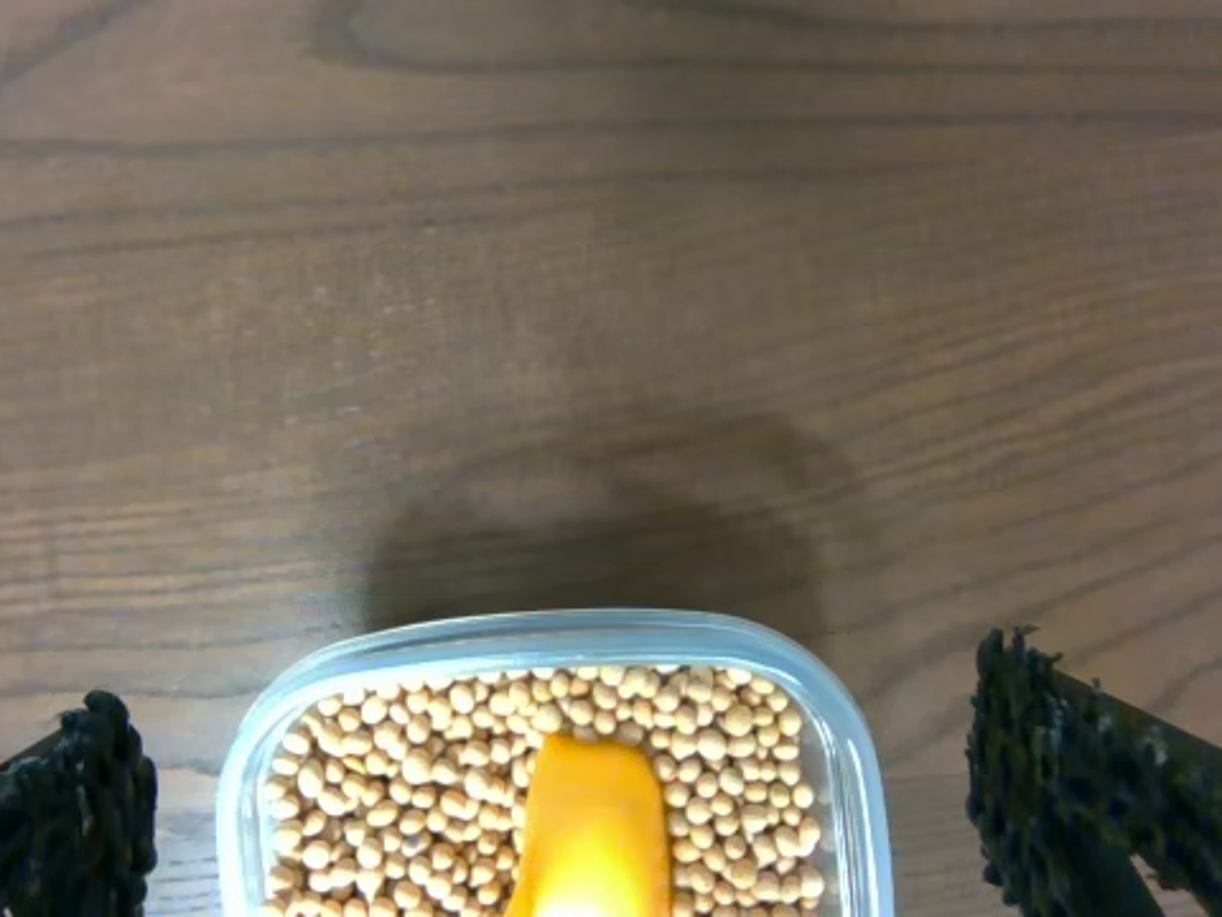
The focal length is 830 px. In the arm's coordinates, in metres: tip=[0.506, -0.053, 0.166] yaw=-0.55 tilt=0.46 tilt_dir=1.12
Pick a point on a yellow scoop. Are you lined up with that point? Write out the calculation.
Yellow scoop: at (596, 874)
Where the gripper would land: (552, 609)
Gap right in the picture ≈ 0.010 m
Gap up in the picture ≈ -0.057 m
Picture right, in the arm's axes = (cos(yaw), sin(yaw)) = (cos(-0.55), sin(-0.55)) = (0.853, -0.523)
Picture up, in the arm's axes = (-sin(yaw), cos(yaw)) = (0.523, 0.853)
Move = gap right * picture right + gap up * picture up = 0.010 * (0.853, -0.523) + (-0.057) * (0.523, 0.853) = (-0.021, -0.054) m
New position = tip + move = (0.506, -0.053) + (-0.021, -0.054) = (0.485, -0.107) m
Length of the move = sqrt((-0.021)^2 + (-0.054)^2) = 0.058 m
Lined up (within 0.02 m)? 0.058 >= 0.02, so no
